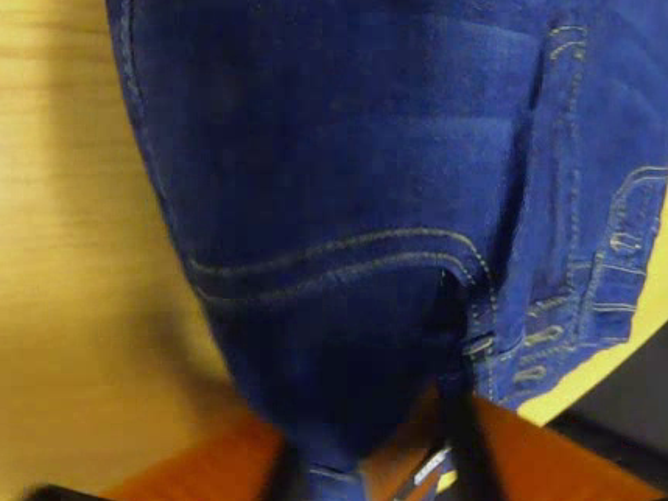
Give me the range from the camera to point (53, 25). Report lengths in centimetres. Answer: ~7.9 cm
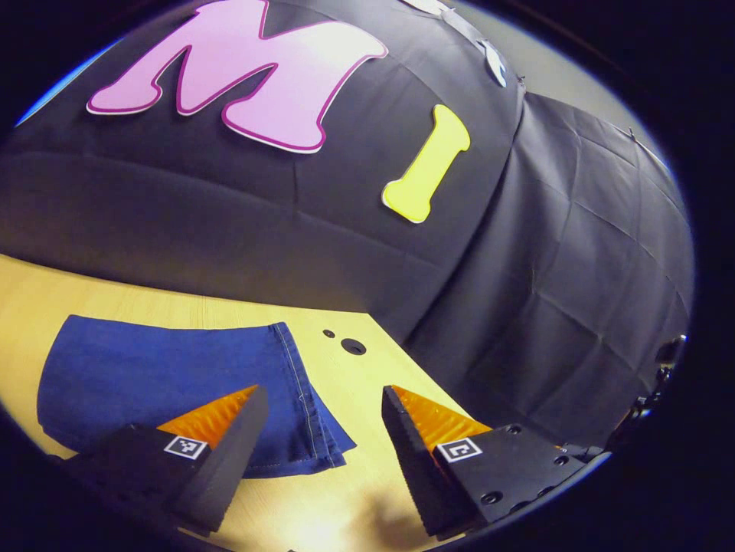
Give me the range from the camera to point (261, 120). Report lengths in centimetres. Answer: ~21.6 cm
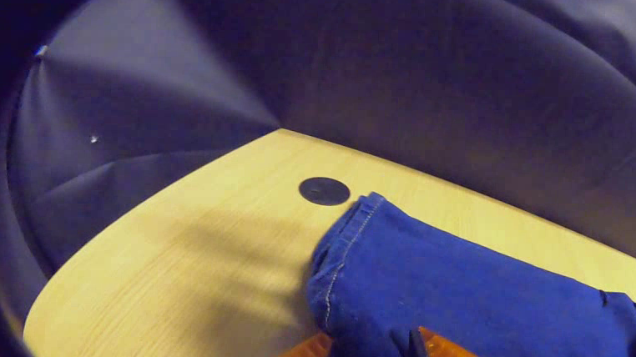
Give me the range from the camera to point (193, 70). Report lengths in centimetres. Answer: ~28.5 cm
